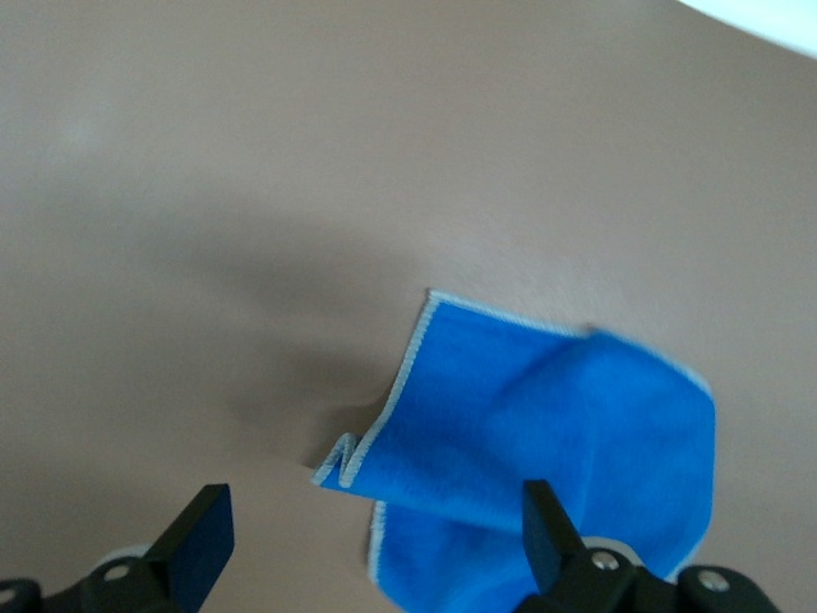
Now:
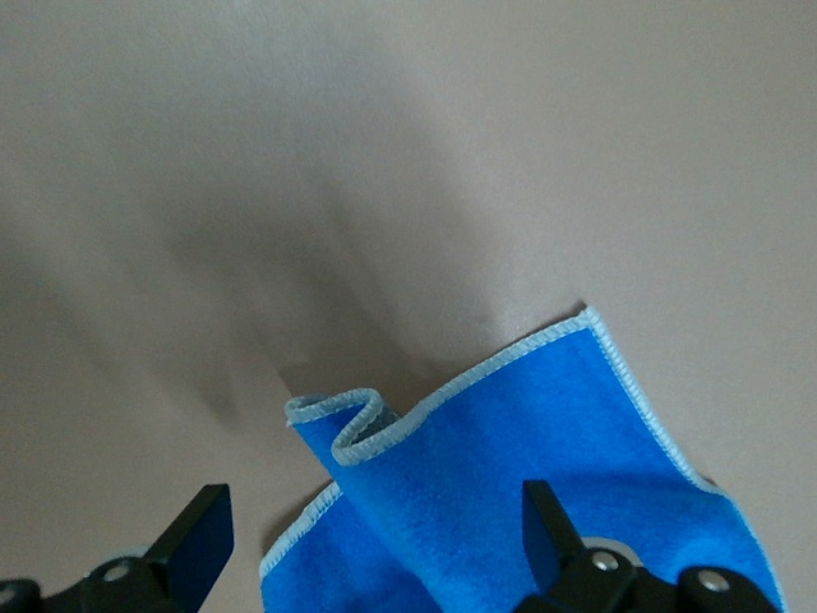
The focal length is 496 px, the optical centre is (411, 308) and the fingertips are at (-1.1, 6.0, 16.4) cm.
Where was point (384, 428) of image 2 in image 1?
[355, 450]
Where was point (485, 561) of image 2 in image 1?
[462, 477]
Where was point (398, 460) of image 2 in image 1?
[373, 462]
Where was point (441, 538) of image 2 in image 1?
[425, 484]
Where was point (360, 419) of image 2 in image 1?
[345, 455]
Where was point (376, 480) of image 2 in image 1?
[369, 481]
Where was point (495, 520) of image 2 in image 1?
[459, 452]
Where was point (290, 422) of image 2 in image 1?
[318, 485]
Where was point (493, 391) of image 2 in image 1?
[420, 378]
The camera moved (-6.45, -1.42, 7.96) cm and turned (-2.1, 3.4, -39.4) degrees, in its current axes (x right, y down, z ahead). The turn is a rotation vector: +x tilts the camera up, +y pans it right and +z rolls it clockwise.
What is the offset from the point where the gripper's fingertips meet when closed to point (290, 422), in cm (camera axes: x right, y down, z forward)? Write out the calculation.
Match in image 1: (318, 485)
Lens distortion: small
Without the rotation = (318, 485) rotated by (2.1, -3.4, 39.4) degrees = (204, 360)
Disparity in x = 204 - 290 = -86 px
Pixels from centre = 204 - 411 = -207 px
Depth = (focal length × move right - pixels from centre × move ahead) / disparity = (496 × (-6.45) - (-207) × 7.96) / (-86) = (-3199.2 - (-1647.72)) / (-86) = -1551.48 / (-86) = 18.0 cm
Right of the camera = (x - centre x) × depth / focal length = (290 - 411) × 18.0 / 496 = -4.4 cm
Down from the camera = (y - centre y) × depth / focal length = (422 - 308) × 18.0 / 496 = 4.1 cm
Offset = (right, down, depth) - fingertips = (-4.4, 4.1, 18.0) - (-1.1, 6.0, 16.4) = (-3.3, -1.9, 1.6) cm
If I closed now, would that point be between the fingertips? no
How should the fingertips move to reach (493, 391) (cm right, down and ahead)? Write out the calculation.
Match in image 1: (420, 378)
Lens distortion: small
Without the rotation = (420, 378) rotated by (2.1, -3.4, 39.4) degrees = (352, 341)
Disparity in x = 352 - 493 = -141 px
Pixels from centre = 352 - 411 = -59 px
Depth = (focal length × move right - pixels from centre × move ahead) / disparity = (496 × (-6.45) - (-59) × 7.96) / (-141) = (-3199.2 - (-469.64)) / (-141) = -2729.56 / (-141) = 19.4 cm
Right of the camera = (x - centre x) × depth / focal length = (493 - 411) × 19.4 / 496 = 3.2 cm
Down from the camera = (y - centre y) × depth / focal length = (391 - 308) × 19.4 / 496 = 3.2 cm
Offset = (right, down, depth) - fingertips = (3.2, 3.2, 19.4) - (-1.1, 6.0, 16.4) = (4.3, -2.8, 3.0) cm
If I closed now, would that point be between the fingertips? no
